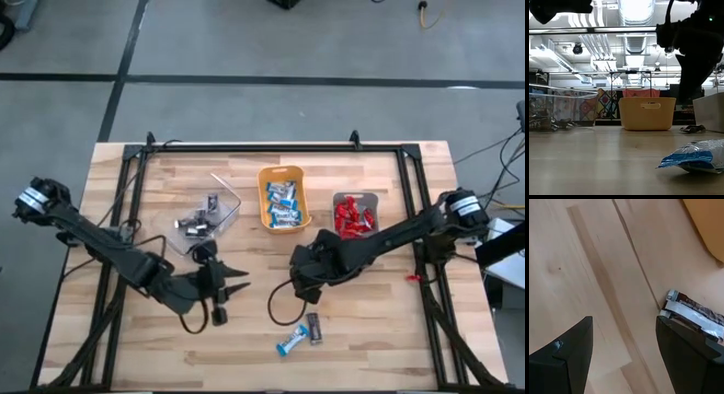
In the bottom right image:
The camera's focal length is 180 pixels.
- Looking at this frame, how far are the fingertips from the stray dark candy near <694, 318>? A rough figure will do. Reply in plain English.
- The straight-line distance between the gripper tips and the stray dark candy near <694, 318> is 9 centimeters.
